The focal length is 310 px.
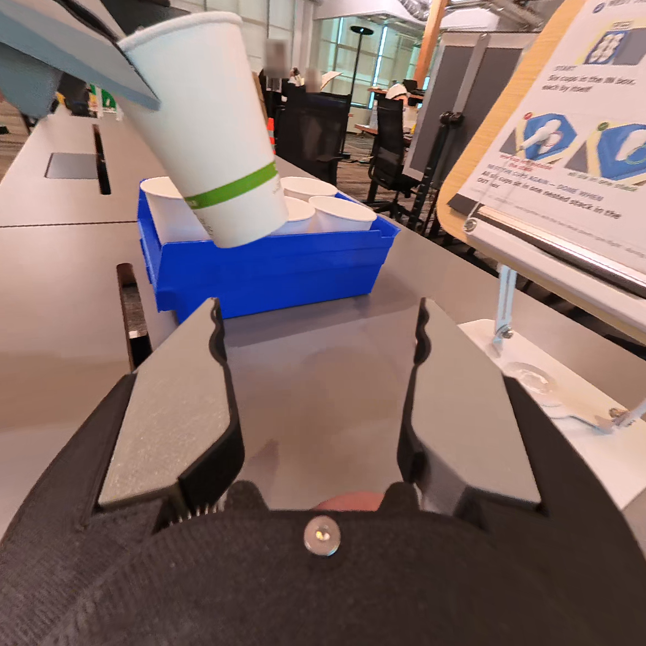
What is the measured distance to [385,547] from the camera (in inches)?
1.89

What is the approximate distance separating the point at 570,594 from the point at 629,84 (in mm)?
333

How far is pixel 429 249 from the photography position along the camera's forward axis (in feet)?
2.095

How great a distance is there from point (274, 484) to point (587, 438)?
0.295 meters

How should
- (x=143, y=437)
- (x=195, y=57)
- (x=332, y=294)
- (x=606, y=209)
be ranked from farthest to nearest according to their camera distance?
(x=332, y=294), (x=606, y=209), (x=195, y=57), (x=143, y=437)

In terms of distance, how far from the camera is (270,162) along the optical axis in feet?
0.656

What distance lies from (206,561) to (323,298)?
37.5cm

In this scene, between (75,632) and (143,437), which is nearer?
(75,632)

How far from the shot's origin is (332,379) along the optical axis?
1.014 ft

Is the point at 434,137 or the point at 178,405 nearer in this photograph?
the point at 178,405

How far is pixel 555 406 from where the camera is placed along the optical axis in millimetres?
313

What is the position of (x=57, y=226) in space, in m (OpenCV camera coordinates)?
(-0.417, -0.152, 0.480)

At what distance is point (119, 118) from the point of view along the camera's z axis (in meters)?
1.349

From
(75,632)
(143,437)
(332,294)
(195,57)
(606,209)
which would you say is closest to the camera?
(75,632)

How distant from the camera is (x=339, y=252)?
0.371 meters

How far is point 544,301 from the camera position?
224.5cm

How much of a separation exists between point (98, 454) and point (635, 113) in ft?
1.164

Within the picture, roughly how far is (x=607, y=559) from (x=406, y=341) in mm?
333

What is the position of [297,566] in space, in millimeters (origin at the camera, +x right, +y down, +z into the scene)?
(-4, 37, 46)

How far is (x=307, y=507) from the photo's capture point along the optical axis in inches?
8.27

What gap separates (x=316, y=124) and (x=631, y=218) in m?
2.142

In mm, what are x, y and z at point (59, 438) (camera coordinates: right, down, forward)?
(-192, 84, 222)
